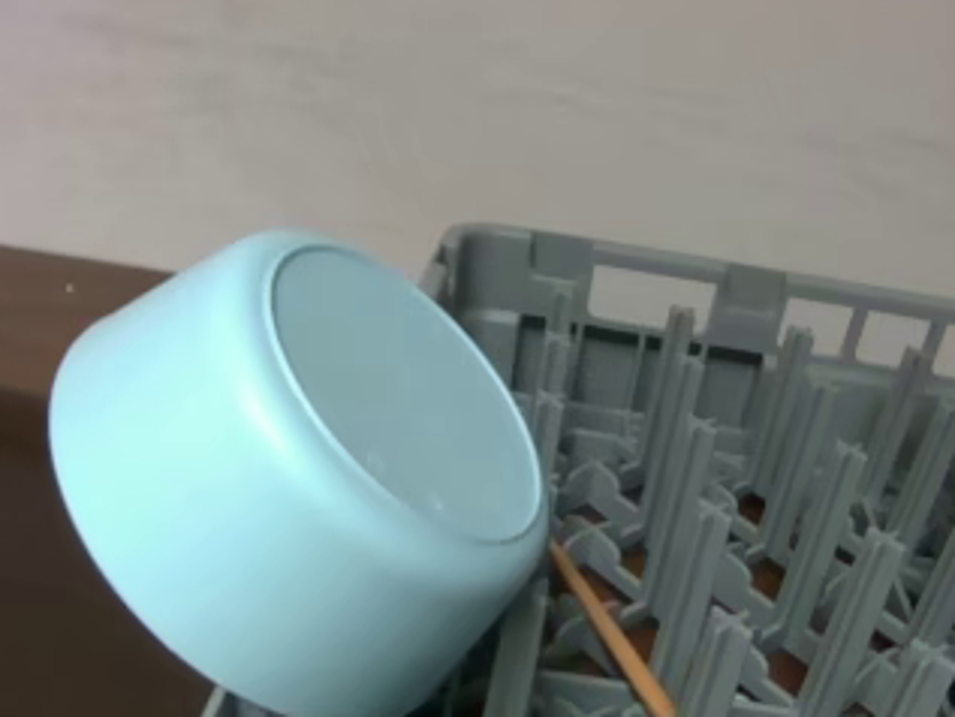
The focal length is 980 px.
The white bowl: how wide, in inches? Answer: About 4.0 inches
